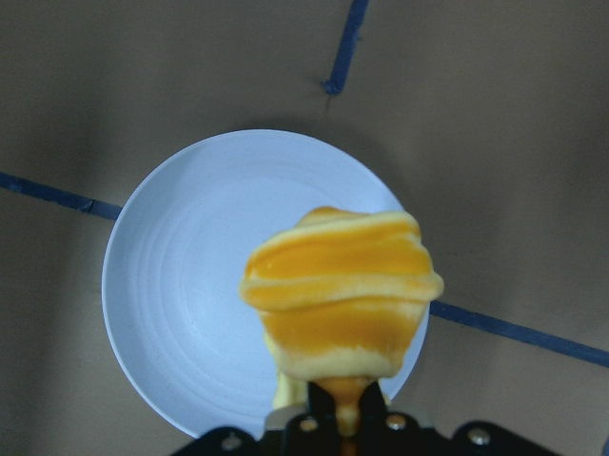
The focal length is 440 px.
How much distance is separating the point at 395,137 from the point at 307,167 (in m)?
0.060

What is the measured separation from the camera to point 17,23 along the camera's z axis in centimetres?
29.0

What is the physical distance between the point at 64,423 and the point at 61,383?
0.097ft

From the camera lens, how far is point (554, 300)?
287 mm

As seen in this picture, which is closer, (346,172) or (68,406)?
(346,172)

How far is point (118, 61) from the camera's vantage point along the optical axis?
28.8 cm

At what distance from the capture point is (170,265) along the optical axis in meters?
0.293

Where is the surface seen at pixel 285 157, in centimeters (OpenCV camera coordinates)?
(-1.3, -4.4, 27.4)

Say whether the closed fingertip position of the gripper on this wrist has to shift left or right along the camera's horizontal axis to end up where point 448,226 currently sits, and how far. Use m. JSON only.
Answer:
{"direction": "right", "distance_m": 0.080}

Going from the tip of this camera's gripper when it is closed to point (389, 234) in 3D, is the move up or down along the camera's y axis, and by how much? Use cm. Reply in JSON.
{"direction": "up", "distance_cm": 5.6}

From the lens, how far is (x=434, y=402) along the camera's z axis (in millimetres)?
297

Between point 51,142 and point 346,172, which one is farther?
point 51,142

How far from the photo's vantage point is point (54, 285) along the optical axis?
305mm

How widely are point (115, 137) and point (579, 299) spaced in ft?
1.056

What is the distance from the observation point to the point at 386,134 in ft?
0.929

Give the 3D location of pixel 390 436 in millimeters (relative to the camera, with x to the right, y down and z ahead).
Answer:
(21, 51, 108)

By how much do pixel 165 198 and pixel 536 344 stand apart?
0.259m

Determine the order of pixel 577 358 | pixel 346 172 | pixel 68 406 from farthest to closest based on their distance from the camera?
1. pixel 68 406
2. pixel 577 358
3. pixel 346 172

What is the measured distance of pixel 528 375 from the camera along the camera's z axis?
29.2cm

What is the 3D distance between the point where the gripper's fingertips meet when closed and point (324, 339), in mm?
44

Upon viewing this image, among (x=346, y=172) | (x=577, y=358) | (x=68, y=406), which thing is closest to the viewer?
(x=346, y=172)

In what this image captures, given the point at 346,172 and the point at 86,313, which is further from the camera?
the point at 86,313

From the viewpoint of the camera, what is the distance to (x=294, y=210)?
286 mm

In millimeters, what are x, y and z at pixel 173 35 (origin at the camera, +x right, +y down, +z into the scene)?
(-86, -124, 285)

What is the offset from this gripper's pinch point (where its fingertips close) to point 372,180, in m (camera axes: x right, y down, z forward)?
(0.027, -0.086, 0.102)

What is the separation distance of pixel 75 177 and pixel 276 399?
23.2 cm
